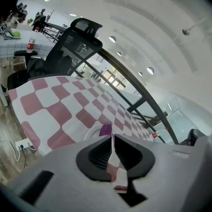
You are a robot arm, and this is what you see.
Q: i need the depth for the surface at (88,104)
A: 0.328 meters
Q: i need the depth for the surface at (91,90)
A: 0.440 meters
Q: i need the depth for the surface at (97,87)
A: 0.533 meters
